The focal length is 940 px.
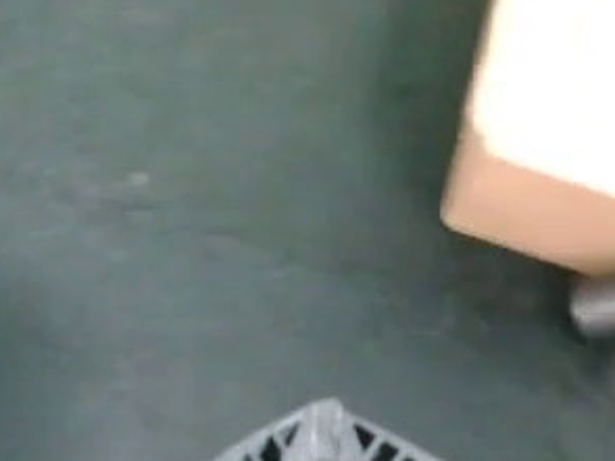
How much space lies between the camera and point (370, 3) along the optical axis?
28.7 centimetres

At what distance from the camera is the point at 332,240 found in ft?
0.790

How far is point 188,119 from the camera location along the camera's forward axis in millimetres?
260

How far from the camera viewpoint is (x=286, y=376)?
220 millimetres

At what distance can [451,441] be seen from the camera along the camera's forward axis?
0.212m

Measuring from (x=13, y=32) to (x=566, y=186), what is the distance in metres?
0.157

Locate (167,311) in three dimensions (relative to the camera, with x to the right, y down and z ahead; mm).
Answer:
(-33, 19, 229)

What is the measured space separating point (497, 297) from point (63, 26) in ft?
0.461

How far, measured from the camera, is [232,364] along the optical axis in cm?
22.2

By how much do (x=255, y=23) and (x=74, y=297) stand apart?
0.098 m

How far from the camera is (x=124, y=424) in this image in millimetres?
213

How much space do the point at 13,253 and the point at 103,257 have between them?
0.067ft

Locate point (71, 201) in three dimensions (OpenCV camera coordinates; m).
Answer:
(-0.057, -0.007, 0.245)

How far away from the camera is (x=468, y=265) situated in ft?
0.779

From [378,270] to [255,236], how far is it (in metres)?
0.032

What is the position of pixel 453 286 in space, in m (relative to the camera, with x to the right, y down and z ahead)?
(0.036, 0.014, 0.234)

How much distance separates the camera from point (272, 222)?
24.3 cm

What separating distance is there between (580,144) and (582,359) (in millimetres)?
66
